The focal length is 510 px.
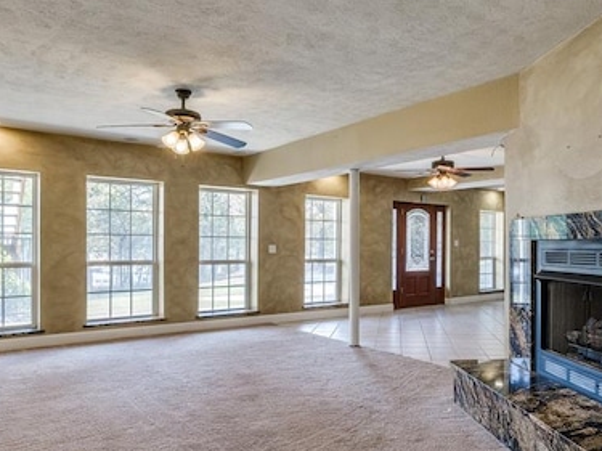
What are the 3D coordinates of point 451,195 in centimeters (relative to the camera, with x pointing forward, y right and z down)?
(1041, 317, -62)

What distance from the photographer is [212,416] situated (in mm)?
3759

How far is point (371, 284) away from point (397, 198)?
5.76 ft

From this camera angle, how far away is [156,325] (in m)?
7.26

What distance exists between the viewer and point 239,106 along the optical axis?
515 cm

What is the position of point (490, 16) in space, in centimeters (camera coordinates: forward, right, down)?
(304, 115, -125)

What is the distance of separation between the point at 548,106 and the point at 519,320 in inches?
61.9

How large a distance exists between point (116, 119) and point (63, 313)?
8.57 feet

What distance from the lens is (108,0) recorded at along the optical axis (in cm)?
302

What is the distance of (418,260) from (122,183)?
5.64 metres

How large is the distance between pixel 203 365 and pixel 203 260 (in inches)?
104

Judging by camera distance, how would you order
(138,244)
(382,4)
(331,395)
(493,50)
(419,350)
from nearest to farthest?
(382,4)
(493,50)
(331,395)
(419,350)
(138,244)

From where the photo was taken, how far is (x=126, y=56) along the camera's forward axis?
387cm

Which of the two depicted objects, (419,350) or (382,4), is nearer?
(382,4)

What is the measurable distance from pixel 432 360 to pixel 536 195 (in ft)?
8.37

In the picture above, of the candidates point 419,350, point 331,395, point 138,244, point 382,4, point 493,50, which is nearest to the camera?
point 382,4

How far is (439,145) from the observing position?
4.66m

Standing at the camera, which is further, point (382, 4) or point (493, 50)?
point (493, 50)

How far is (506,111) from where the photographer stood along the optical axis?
13.1ft

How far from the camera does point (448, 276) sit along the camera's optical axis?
1025 centimetres

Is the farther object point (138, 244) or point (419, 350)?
point (138, 244)

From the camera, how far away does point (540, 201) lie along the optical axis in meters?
3.55

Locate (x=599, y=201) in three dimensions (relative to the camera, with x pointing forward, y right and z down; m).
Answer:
(2.90, 1.79, -0.14)
